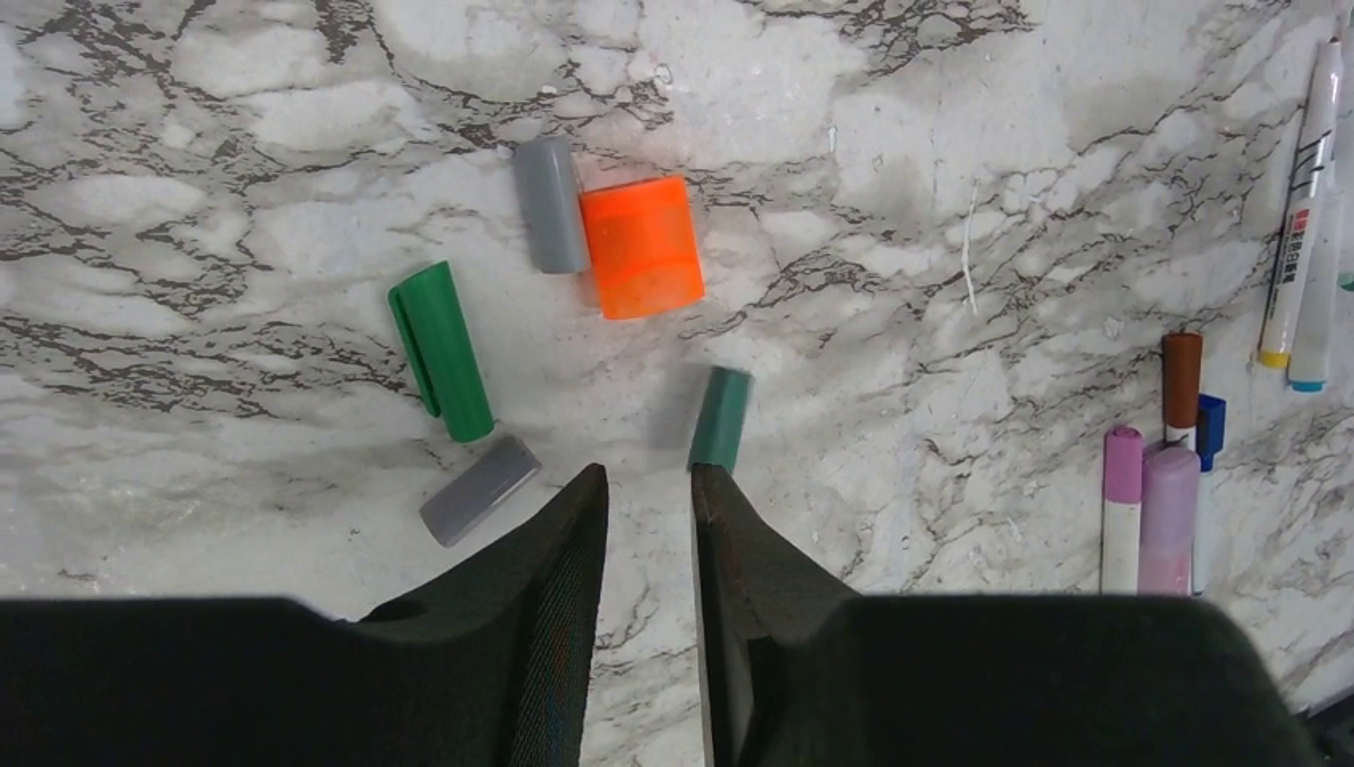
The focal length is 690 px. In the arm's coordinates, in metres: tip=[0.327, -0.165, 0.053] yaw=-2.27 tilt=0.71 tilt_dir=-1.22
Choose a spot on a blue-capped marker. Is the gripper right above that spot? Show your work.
Blue-capped marker: at (1211, 438)
Going straight down, the gripper lands at: (592, 422)
Offset right in the picture ≈ 0.261 m
Offset up in the picture ≈ -0.038 m
Picture right, in the arm's axes = (cos(yaw), sin(yaw)) = (cos(-2.27), sin(-2.27)) = (-0.644, -0.765)
Picture up, in the arm's axes = (-sin(yaw), cos(yaw)) = (0.765, -0.644)
Move = offset right * picture right + offset up * picture up = 0.261 * (-0.644, -0.765) + (-0.038) * (0.765, -0.644) = (-0.197, -0.175) m
Goal = tip + move = (0.327, -0.165) + (-0.197, -0.175) = (0.130, -0.340) m
Distance to move = sqrt((-0.197)^2 + (-0.175)^2) = 0.264 m
Lined up (within 0.02 m)? 0.264 >= 0.02, so no
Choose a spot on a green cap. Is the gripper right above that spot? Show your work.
Green cap: at (425, 304)
Going straight down, the gripper lands at: (592, 422)
Offset right in the picture ≈ -0.040 m
Offset up in the picture ≈ 0.035 m
Picture right, in the arm's axes = (cos(yaw), sin(yaw)) = (cos(-2.27), sin(-2.27)) = (-0.644, -0.765)
Picture up, in the arm's axes = (-sin(yaw), cos(yaw)) = (0.765, -0.644)
Move = offset right * picture right + offset up * picture up = -0.040 * (-0.644, -0.765) + 0.035 * (0.765, -0.644) = (0.053, 0.008) m
Goal = tip + move = (0.327, -0.165) + (0.053, 0.008) = (0.380, -0.157) m
Distance to move = sqrt(0.053^2 + 0.008^2) = 0.054 m
Lined up (within 0.02 m)? 0.054 >= 0.02, so no
